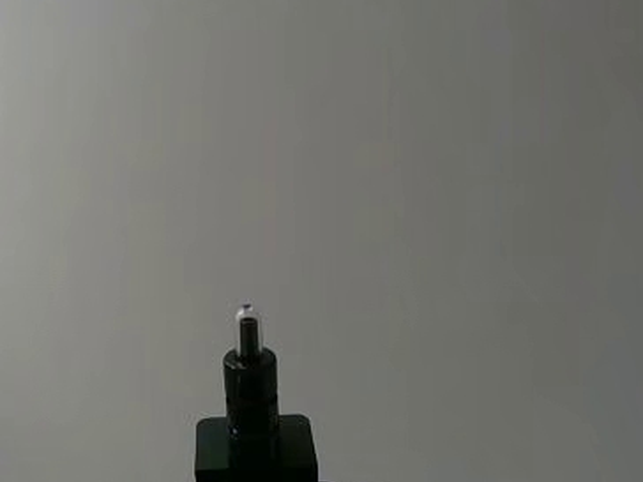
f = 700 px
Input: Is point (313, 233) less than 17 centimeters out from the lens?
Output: no
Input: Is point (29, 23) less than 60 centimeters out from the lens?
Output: yes
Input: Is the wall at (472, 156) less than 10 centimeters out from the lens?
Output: no
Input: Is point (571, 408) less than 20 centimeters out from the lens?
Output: no
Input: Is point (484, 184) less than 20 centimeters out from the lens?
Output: no
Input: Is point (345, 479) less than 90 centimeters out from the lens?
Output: yes
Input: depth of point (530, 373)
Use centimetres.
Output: Its depth is about 32.9 centimeters.
